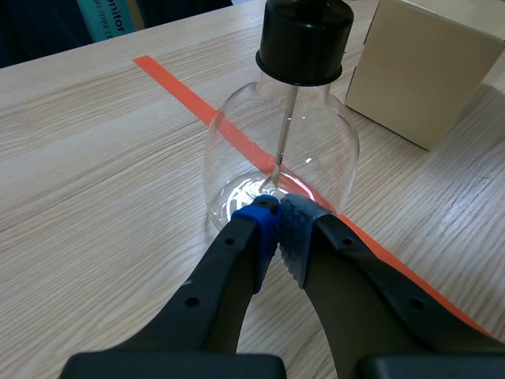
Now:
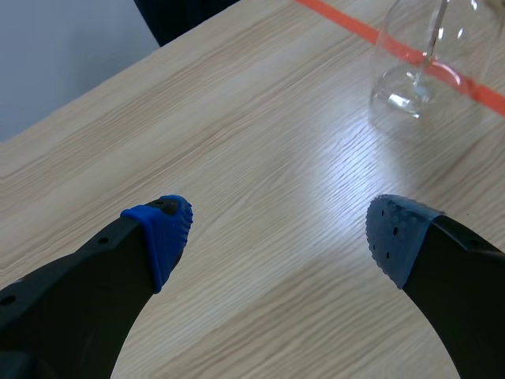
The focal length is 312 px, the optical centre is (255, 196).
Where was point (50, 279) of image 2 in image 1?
on the gripper
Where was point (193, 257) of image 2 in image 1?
out of view
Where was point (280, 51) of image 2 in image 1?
[99, 128]
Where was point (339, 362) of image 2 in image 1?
out of view
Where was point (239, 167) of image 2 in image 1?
out of view
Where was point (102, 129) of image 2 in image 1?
out of view
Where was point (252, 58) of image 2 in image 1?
[56, 132]
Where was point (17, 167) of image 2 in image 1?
out of view
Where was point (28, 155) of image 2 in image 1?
out of view
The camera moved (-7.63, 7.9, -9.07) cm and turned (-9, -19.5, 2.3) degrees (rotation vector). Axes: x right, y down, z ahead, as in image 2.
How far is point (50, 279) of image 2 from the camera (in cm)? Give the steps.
Match in image 1: it moves with the camera, so can't triangulate
Estimated depth: about 6.7 cm
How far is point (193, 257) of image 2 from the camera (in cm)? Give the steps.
Match in image 1: out of view, so can't triangulate
Estimated depth: about 27.9 cm
